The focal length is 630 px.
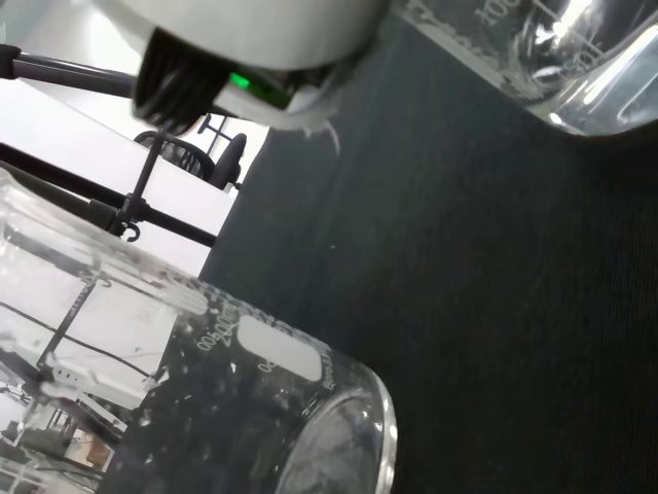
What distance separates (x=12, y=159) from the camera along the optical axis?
31.89 inches

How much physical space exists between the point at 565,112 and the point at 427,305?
5.5 centimetres

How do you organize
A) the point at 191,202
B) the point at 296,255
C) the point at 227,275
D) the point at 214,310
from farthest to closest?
the point at 191,202 → the point at 227,275 → the point at 296,255 → the point at 214,310

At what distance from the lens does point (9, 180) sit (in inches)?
5.09

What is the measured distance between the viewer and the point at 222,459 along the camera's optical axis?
116 mm

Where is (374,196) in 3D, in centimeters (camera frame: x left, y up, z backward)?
(-1.5, 1.9, -22.7)

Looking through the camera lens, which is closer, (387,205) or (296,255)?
(387,205)

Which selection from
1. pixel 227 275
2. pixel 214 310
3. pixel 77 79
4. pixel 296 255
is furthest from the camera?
pixel 77 79

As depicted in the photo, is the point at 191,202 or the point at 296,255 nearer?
the point at 296,255

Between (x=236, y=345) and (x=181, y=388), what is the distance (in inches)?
0.57

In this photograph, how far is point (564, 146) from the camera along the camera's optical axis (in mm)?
136

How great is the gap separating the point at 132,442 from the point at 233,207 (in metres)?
0.41

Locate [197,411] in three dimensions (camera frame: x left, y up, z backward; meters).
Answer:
(0.025, -0.030, -0.116)

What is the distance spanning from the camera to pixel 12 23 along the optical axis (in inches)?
170.09

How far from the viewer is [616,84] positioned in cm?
10.8

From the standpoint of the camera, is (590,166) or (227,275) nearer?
(590,166)

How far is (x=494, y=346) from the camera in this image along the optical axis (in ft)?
0.40

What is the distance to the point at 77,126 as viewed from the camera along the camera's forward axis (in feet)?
9.15

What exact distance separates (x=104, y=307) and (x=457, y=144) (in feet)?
0.37

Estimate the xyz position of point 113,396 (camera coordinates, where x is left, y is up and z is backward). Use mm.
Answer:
(38, -26, -110)

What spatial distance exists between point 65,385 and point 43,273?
0.067 ft

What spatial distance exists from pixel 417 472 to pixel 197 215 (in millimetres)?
2950

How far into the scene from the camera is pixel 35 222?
119mm
